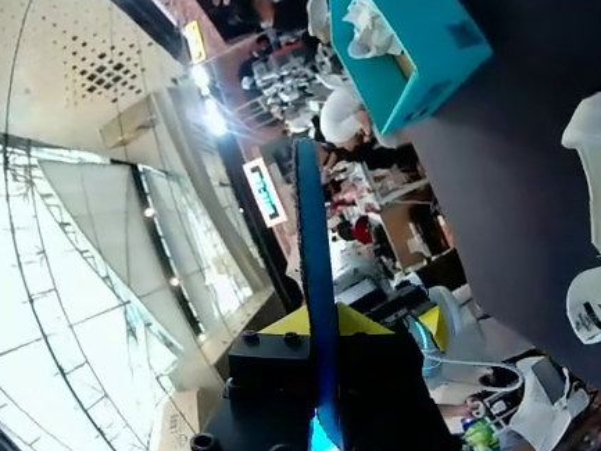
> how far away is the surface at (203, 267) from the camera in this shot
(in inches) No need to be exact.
approximately 267 inches
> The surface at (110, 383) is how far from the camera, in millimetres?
approximately 3433 millimetres
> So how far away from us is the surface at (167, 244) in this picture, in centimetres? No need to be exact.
approximately 610 centimetres
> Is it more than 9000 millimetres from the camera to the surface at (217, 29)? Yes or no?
no
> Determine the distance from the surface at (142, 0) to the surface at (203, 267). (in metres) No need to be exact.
approximately 6.45 metres
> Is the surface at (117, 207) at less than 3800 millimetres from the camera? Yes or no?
no
